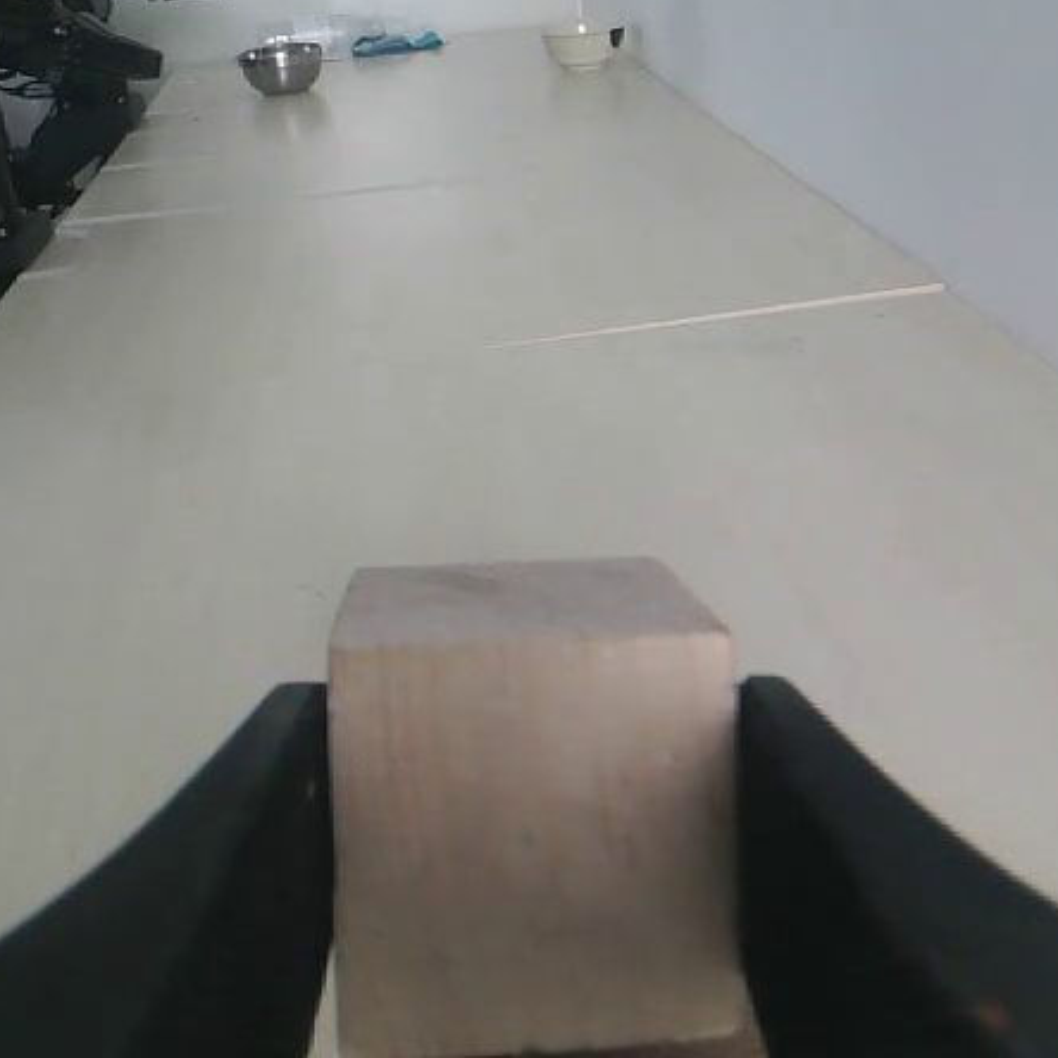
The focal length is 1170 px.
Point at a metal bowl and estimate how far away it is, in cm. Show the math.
Location: (282, 70)
Edges: (241, 67), (320, 67)
Span in pixels = 320 - 241 = 79 px
True span ≈ 11.0 cm
Depth = focal length × true span / span in pixels = 1170 × 11.0 / 79 = 162.9 cm
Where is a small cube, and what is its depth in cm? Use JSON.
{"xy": [534, 801], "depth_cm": 10.4}
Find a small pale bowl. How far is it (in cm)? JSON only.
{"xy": [582, 46], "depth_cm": 159.9}
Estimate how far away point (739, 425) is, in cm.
65.4
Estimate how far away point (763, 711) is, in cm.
10.6
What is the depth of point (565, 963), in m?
0.104
